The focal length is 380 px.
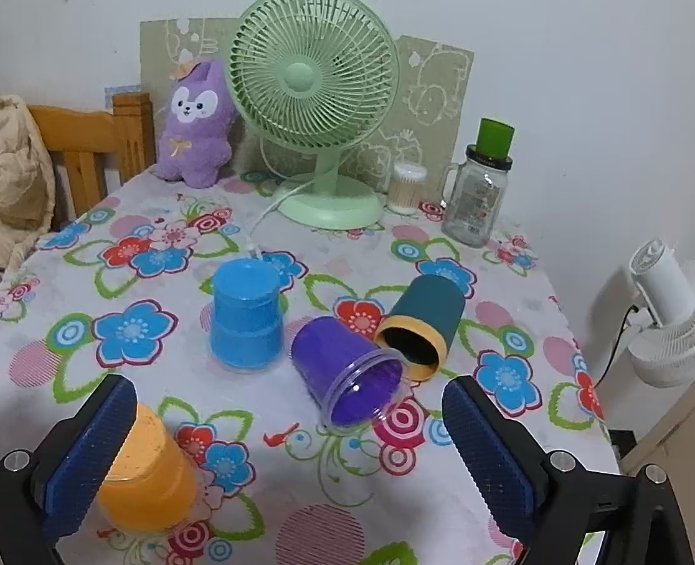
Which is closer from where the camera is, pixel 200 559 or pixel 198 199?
pixel 200 559

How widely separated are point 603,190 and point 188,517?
0.817 meters

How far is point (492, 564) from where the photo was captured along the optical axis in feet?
0.679

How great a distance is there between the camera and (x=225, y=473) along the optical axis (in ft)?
0.788

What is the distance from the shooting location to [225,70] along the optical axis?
419 millimetres

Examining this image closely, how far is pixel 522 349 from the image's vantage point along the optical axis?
1.305 ft

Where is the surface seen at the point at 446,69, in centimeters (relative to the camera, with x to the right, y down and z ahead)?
(17.6, -34.5, 55.0)

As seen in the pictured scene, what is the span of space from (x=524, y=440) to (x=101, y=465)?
0.347 ft

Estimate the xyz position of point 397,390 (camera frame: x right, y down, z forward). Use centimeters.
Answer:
(4.2, 8.8, 30.4)

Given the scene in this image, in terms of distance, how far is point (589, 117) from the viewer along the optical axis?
0.554 m

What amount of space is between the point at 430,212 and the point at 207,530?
22.71 inches

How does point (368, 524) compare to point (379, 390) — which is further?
point (379, 390)

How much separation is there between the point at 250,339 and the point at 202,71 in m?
0.502

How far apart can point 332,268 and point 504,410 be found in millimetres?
256

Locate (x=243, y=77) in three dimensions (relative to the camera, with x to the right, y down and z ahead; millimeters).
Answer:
(-121, -252, 410)

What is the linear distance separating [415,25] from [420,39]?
0.97 inches

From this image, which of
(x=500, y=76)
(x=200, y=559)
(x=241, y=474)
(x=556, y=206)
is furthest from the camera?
(x=556, y=206)

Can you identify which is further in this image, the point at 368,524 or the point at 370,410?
the point at 370,410

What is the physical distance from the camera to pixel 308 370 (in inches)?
11.29

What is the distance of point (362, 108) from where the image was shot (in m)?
0.417

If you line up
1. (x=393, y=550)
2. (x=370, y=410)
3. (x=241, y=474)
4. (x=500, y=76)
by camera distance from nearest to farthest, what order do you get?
(x=393, y=550)
(x=241, y=474)
(x=370, y=410)
(x=500, y=76)

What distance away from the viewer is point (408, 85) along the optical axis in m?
0.573

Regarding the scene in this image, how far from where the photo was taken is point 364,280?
456 millimetres
